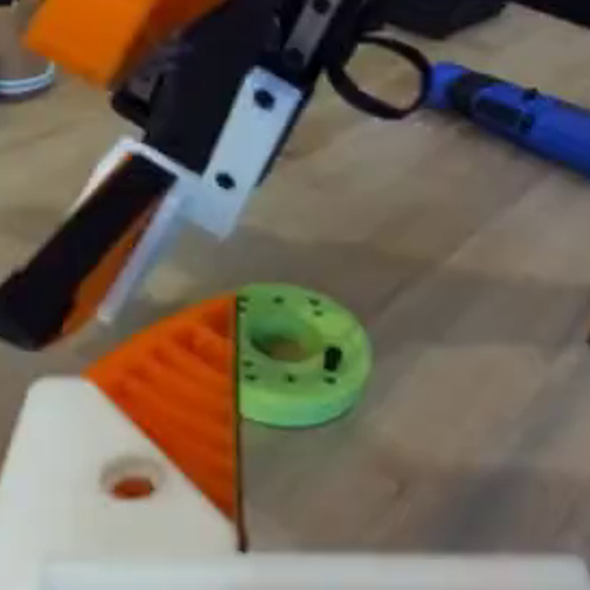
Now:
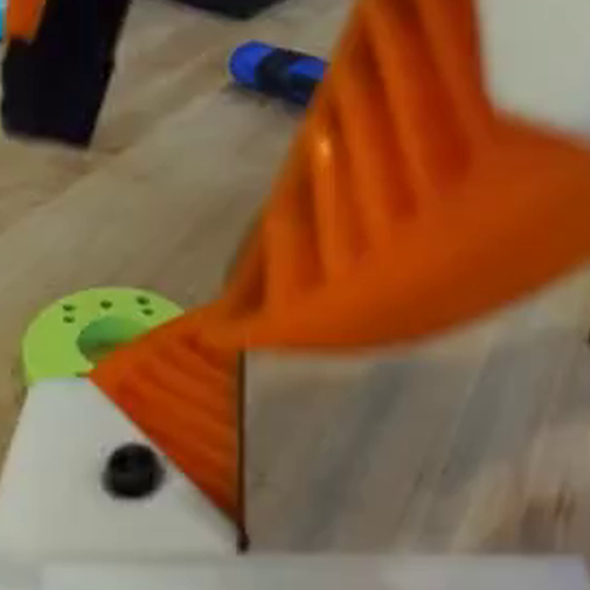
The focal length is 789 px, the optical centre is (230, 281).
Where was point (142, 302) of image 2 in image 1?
[312, 303]
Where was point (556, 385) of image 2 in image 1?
out of view
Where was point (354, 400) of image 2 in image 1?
[510, 430]
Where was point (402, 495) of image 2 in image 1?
[549, 534]
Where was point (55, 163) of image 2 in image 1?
hidden
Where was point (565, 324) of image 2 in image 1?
out of view
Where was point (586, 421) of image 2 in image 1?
out of view
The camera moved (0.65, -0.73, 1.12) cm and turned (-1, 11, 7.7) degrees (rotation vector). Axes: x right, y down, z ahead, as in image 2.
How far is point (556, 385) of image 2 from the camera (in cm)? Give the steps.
Same point in image 1: out of view, so can't triangulate
Depth by eye ≈ 43.1 cm
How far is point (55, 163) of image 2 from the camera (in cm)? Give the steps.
Same point in image 1: hidden, so can't triangulate
Depth by eye ≈ 54.5 cm
